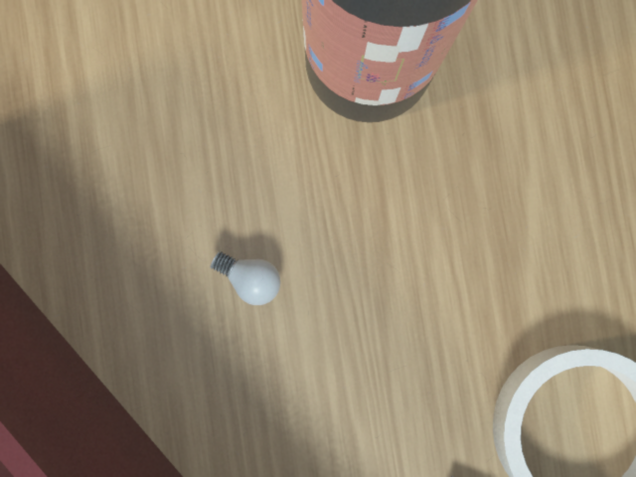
Is it the bulb at pixel (249,277) or the spot at pixel (430,68) that's closer to the camera?
spot at pixel (430,68)
How distant is the bulb at pixel (249,277) from the spot at pixel (430,68) (cm)? Round it. Digits only.
14
Give me the range from the camera to the spot at pixel (133,429). (Unit: cm) Round it. Digits only.
37
If I drew a straight line from the spot at pixel (111,424) to the spot at pixel (44,174), how long would it be (cm)? Round it. Digits only.
15
